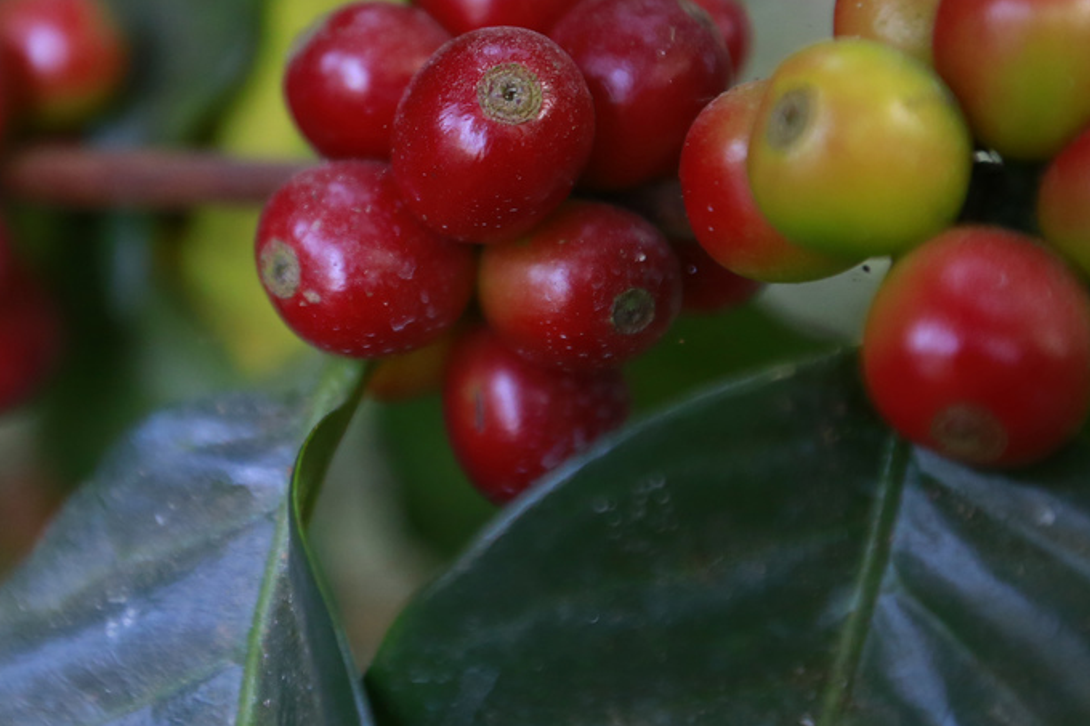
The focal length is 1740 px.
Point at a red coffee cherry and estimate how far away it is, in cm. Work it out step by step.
Location: (983, 346)
Opposite edges: (887, 273), (1084, 423)
Span in the image = √((1084 − 887)² + (423 − 273)²) = 248 px
Physical span ≈ 1.4 cm
Distance from the camera = focal length × physical span ÷ span in the image = 1740 × 1.4 ÷ 248 = 9.8 cm
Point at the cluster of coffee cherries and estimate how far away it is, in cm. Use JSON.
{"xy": [502, 181], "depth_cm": 9.8}
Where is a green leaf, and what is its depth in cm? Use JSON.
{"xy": [808, 653], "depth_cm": 10.2}
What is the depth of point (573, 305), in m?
0.102
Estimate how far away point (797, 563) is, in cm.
10.4
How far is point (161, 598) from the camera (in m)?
0.110
